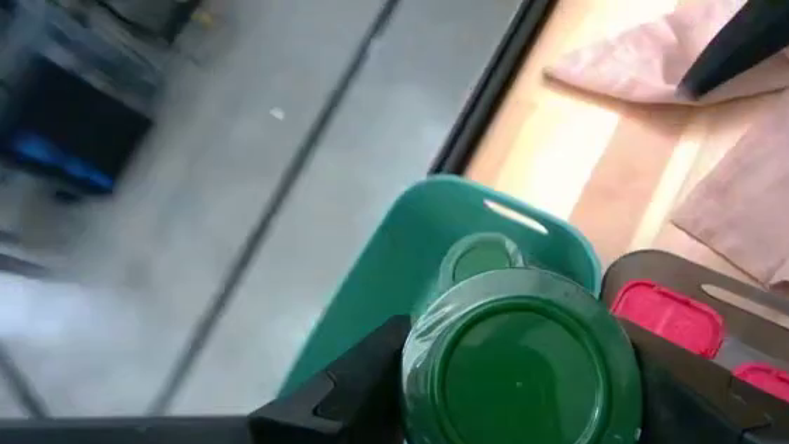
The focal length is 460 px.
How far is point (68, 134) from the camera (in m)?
2.128
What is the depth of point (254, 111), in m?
2.128
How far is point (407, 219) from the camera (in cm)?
30.9
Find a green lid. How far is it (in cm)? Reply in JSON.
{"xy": [522, 378], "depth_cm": 7.7}
